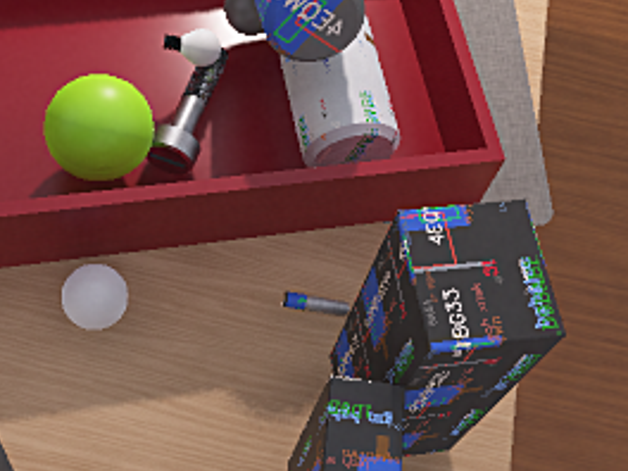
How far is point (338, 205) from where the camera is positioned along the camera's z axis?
710mm

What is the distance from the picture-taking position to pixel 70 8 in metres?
0.79

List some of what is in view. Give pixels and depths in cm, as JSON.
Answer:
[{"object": "bolt", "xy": [184, 122], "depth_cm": 72.5}]

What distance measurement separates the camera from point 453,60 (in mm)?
740

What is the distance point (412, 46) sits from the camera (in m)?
0.82

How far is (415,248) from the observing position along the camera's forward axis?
0.50m
